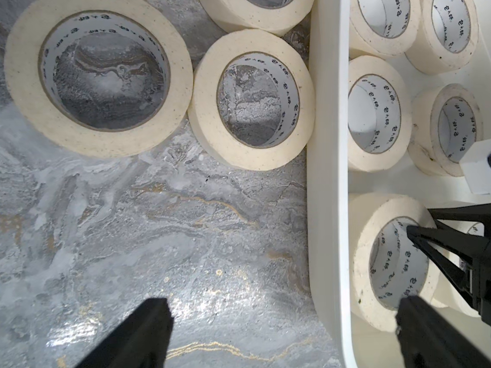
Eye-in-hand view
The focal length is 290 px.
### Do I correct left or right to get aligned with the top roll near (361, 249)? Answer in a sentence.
The top roll near (361, 249) lies to the gripper's right.

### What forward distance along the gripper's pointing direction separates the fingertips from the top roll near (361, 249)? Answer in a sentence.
For the fingertips to be even with the top roll near (361, 249), the arm must advance 135 millimeters.

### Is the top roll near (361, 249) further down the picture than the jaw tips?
No.

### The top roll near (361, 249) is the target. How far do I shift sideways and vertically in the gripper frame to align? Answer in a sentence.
Aligning the claw with the top roll near (361, 249) in gripper coordinates takes 70 millimeters to the right and 106 millimeters down.

